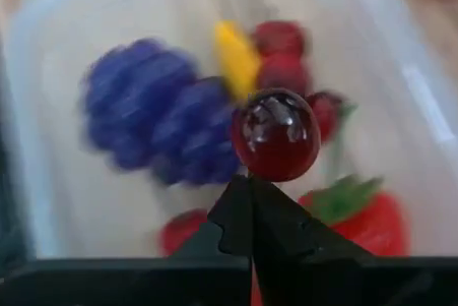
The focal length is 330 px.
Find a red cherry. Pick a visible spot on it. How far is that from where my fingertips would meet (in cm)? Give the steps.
Where the fingertips would meet: pixel (248, 188), depth ≈ 10.9 cm
Red cherry: pixel (279, 37), depth ≈ 12.6 cm
Forward = object depth - fingertip depth = 12.6 - 10.9 = 1.7 cm
Right of the fingertips ≈ 1.4 cm
Down from the fingertips ≈ -5.5 cm
Straight-line distance = √(forward² + right² + down²) = √(1.7² + 1.4² + (-5.5)²) = 5.9 cm
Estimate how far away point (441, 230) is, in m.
0.124
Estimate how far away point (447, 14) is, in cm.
13.5
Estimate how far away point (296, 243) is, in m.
0.063
